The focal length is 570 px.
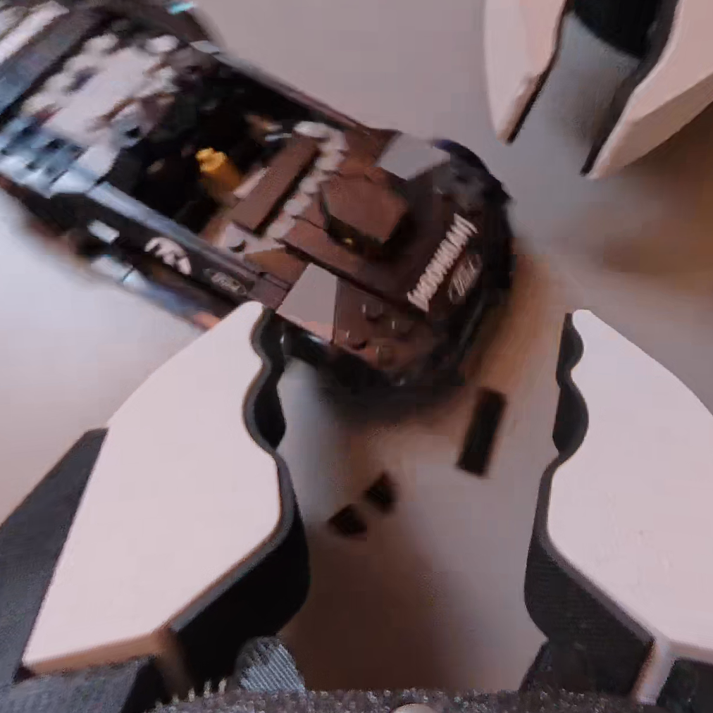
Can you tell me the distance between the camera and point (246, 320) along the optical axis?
0.120 m

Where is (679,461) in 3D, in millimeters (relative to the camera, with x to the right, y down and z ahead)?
(48, 16, 79)

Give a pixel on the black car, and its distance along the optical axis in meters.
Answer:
(217, 187), 0.161 meters

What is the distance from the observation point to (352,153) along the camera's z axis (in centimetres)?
15.7

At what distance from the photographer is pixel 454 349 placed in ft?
0.493

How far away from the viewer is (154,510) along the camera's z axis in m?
0.079

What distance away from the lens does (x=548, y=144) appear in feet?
0.624

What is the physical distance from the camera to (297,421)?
16.0cm

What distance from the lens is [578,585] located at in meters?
0.065

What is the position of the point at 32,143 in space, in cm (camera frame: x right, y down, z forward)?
(-8.0, -5.4, 15.5)

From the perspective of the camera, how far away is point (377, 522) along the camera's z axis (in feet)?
0.497
